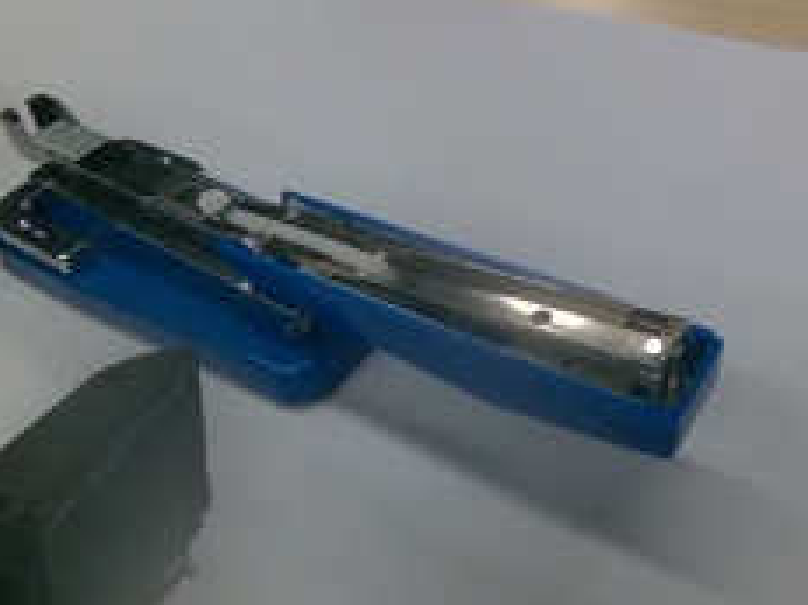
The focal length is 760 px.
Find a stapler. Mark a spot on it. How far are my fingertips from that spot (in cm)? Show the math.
Where the fingertips would meet: pixel (517, 375), depth: about 11.2 cm
Stapler: pixel (348, 288), depth: about 16.3 cm
Ahead = object depth - fingertip depth = 16.3 - 11.2 = 5.1 cm
Right of the fingertips: about -3.2 cm
Down from the fingertips: about -1.6 cm
Straight-line distance = sqrt(ahead^2 + right^2 + down^2) = sqrt(5.1^2 + (-3.2)^2 + (-1.6)^2) = 6.2 cm
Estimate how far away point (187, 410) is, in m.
0.086
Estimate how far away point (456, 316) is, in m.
0.152
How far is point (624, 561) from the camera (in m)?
0.148
